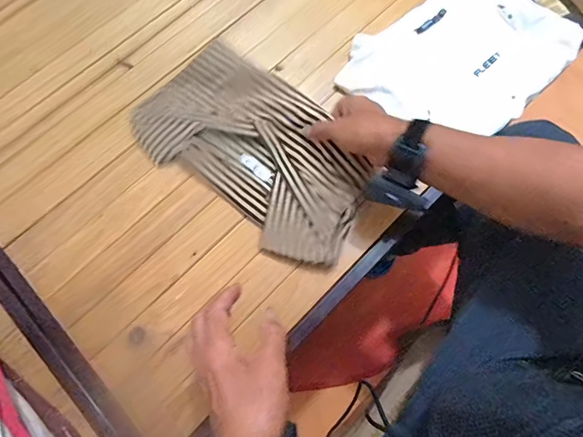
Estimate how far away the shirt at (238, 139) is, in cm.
50.5
